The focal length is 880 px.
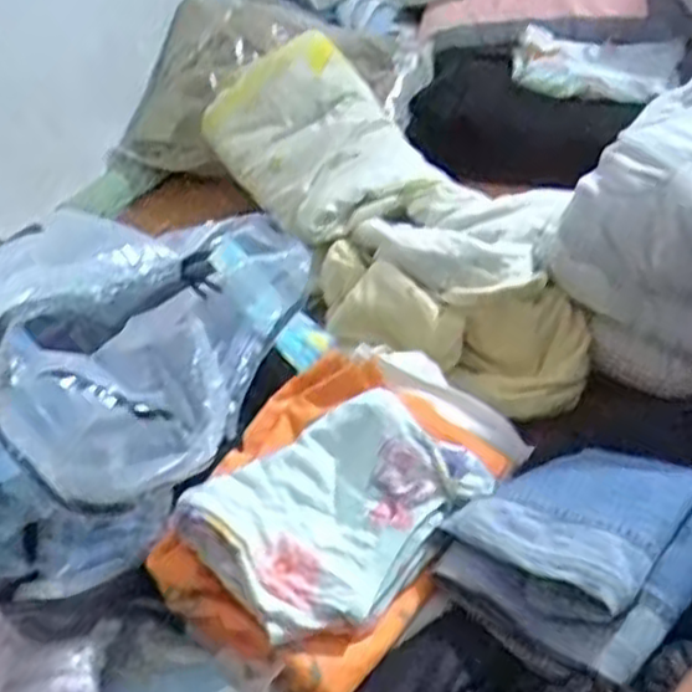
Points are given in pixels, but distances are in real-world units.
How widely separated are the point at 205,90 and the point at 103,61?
6.23 inches

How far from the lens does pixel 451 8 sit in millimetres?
1469

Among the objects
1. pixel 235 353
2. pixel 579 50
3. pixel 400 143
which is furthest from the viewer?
pixel 579 50

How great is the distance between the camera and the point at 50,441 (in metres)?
0.49

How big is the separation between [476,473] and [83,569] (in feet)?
1.04

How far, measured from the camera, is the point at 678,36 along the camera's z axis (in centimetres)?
132.0

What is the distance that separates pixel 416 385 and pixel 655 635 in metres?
0.32

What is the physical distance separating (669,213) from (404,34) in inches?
35.42

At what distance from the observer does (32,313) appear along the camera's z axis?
0.49 m

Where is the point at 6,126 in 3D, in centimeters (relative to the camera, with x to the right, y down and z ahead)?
(-48.1, -31.2, 126.8)

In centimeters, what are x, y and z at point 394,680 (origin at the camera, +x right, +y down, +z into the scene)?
(3.5, 24.4, 64.2)

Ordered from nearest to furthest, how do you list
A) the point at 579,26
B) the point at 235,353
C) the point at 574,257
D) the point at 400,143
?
1. the point at 235,353
2. the point at 574,257
3. the point at 400,143
4. the point at 579,26

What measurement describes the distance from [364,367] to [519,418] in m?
0.22

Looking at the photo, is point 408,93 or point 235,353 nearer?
point 235,353

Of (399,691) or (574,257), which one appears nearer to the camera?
(399,691)

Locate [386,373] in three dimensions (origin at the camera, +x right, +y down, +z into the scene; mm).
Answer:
(39, 26, 836)

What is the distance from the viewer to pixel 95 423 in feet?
1.65

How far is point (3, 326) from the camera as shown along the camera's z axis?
479 millimetres

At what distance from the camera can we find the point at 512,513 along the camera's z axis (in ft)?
2.31

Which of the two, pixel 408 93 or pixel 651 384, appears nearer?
pixel 651 384

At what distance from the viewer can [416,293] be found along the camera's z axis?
0.95m

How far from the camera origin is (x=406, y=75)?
1.35 metres

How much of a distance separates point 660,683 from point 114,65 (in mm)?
1190
